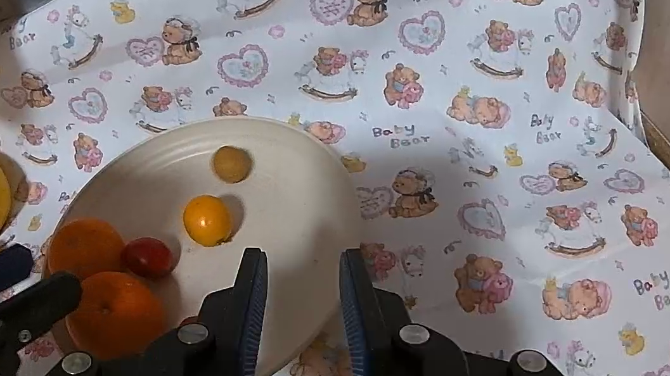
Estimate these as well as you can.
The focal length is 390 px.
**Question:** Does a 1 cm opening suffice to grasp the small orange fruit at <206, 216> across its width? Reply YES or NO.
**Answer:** NO

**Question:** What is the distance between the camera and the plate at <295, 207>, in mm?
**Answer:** about 226 mm

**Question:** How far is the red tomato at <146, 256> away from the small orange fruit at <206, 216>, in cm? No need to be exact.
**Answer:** about 4 cm

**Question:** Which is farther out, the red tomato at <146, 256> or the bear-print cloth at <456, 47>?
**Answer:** the bear-print cloth

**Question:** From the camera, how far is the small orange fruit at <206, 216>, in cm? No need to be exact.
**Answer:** about 21 cm

